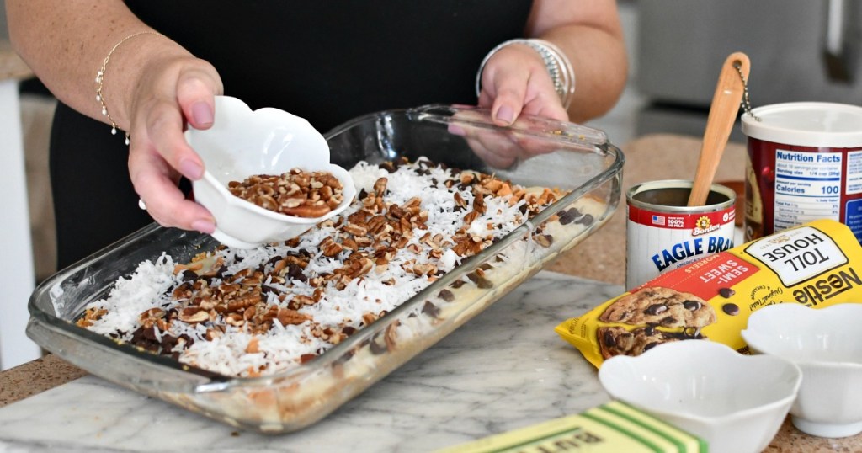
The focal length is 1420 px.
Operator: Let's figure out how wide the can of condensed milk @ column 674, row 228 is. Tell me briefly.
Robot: In reality, the can of condensed milk @ column 674, row 228 is 0.077m wide.
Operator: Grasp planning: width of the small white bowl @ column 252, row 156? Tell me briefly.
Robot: The true width of the small white bowl @ column 252, row 156 is 0.096m.
